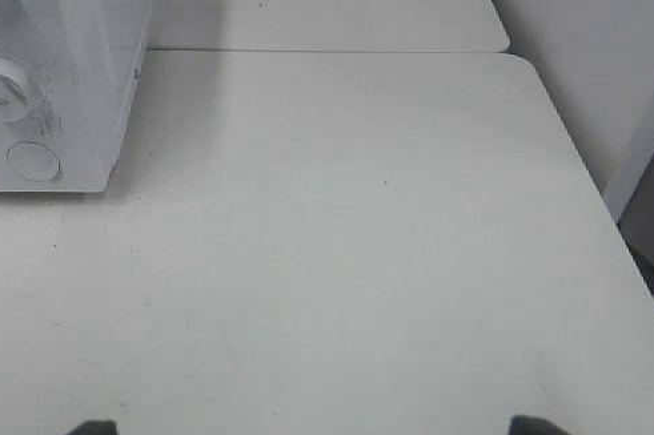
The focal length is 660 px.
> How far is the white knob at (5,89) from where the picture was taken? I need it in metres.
0.424 metres
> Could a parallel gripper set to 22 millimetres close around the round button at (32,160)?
no
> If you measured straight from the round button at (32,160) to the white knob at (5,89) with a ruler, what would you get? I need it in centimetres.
7.0 centimetres
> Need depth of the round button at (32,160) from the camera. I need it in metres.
0.485 metres
